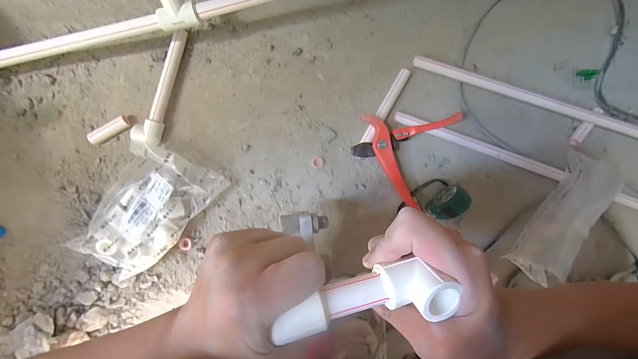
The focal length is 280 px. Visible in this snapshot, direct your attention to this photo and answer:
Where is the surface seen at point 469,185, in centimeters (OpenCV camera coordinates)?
(29.2, 1.1, 53.6)

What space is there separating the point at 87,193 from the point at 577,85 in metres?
0.94

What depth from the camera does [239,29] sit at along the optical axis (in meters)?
0.49

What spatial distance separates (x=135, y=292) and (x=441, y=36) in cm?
72.3

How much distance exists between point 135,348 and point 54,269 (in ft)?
1.43

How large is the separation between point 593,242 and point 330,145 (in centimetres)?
56.2

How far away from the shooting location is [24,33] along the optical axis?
44.5cm

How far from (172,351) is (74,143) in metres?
0.47

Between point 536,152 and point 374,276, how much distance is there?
1.808 ft

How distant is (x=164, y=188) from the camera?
0.44 meters

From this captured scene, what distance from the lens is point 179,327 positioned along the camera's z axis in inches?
7.20

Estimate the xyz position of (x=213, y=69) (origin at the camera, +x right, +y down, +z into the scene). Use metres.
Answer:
(-0.186, -0.194, 0.488)

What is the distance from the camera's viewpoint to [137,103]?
0.47 m

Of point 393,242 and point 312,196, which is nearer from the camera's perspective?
point 393,242

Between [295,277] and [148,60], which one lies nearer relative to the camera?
[295,277]

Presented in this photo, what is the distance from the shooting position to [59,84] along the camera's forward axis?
1.520ft

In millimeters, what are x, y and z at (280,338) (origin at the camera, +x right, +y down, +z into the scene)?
(-22, 90, 157)

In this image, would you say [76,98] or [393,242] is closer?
[393,242]

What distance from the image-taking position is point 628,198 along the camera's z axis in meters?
0.57

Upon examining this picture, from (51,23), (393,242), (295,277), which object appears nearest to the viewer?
(295,277)

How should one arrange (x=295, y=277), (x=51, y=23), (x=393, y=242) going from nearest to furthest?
(x=295, y=277), (x=393, y=242), (x=51, y=23)

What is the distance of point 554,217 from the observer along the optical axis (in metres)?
0.49

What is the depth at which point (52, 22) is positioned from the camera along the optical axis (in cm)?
44.7
